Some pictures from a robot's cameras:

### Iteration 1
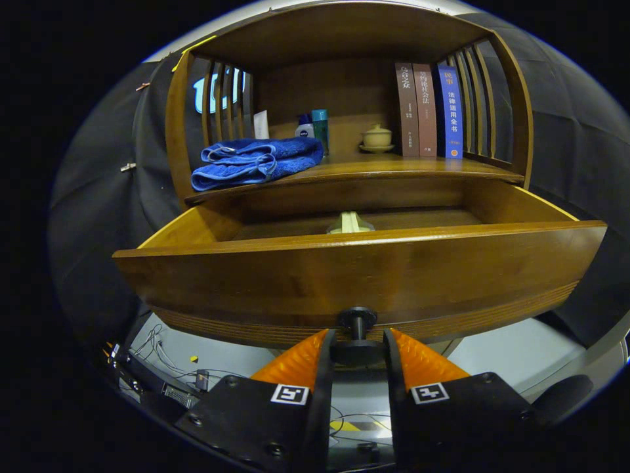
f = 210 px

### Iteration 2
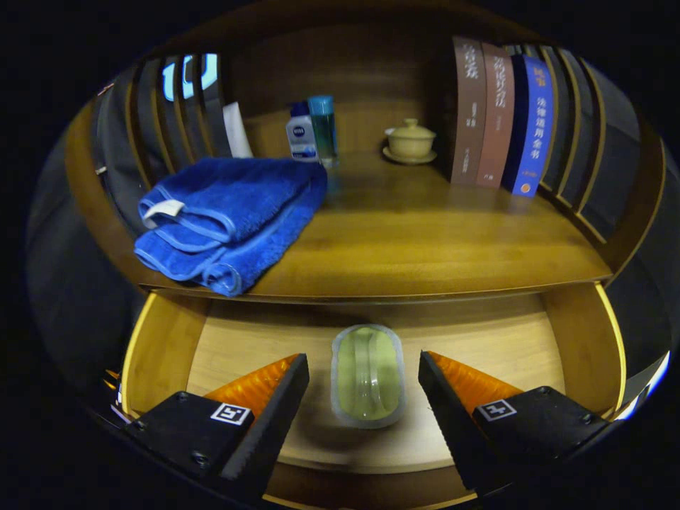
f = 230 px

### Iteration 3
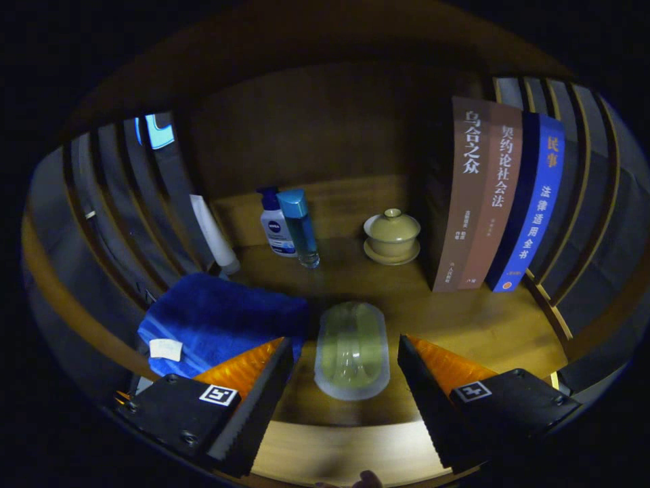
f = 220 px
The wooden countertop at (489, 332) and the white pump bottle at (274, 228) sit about 34.2cm from each other.
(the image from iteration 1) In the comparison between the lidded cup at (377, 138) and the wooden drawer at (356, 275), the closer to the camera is the wooden drawer.
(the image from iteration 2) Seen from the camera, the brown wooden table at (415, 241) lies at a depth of 18.8cm.
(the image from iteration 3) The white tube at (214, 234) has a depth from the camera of 31.6cm.
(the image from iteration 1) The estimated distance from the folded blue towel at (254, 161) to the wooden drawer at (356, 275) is 23.5cm.
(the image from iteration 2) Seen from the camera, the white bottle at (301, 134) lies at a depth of 33.0cm.
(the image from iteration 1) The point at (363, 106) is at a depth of 46.5cm.
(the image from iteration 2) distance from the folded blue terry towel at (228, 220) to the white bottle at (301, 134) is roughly 26.1cm
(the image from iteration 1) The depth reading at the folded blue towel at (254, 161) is 27.3cm.
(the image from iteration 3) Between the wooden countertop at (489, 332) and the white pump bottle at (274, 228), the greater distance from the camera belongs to the white pump bottle.
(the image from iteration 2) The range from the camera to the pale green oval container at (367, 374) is 20.1cm.
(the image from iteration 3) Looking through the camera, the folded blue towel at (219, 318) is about 20.3cm away.
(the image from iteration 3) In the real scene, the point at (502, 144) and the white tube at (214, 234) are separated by 38.7cm, point to point.
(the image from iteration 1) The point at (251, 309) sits 15.6cm from the camera.
